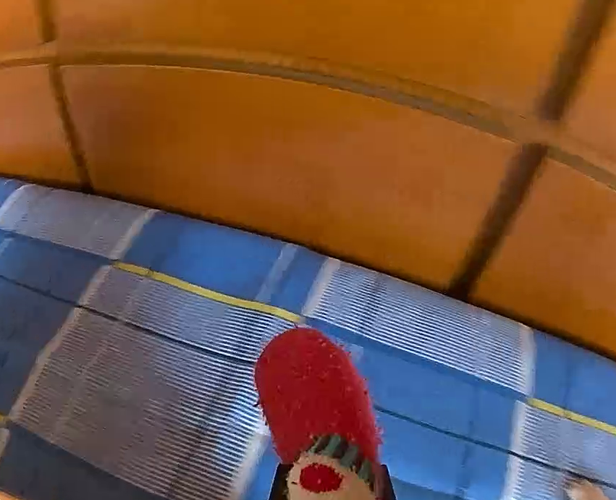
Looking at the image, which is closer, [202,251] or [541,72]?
[541,72]

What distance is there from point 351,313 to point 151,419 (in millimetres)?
163

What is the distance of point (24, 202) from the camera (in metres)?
0.40

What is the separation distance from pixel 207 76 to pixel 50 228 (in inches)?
8.26

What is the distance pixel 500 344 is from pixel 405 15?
0.25 meters

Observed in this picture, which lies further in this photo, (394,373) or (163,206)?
(163,206)

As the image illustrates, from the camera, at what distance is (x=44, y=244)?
364mm

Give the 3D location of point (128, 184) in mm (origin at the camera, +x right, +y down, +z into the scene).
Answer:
(-173, -71, 411)

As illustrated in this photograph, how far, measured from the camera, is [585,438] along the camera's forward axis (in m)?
0.27

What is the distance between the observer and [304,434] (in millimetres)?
101

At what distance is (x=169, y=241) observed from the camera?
1.210ft

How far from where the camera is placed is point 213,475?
24.1 centimetres

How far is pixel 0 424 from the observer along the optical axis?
247mm

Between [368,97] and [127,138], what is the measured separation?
21.6 centimetres

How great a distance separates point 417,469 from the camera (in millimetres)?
253

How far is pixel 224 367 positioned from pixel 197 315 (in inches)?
1.92

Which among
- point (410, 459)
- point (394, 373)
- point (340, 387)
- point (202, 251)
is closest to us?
point (340, 387)

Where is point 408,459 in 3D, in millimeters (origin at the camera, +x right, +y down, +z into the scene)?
(65, 132, 258)

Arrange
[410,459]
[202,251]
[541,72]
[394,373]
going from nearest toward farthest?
[541,72] → [410,459] → [394,373] → [202,251]

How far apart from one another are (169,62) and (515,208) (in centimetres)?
27.2

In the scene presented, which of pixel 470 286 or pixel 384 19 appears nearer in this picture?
pixel 384 19

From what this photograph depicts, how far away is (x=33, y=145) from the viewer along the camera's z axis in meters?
0.41

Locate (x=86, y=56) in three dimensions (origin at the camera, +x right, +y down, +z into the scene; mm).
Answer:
(-180, -172, 315)
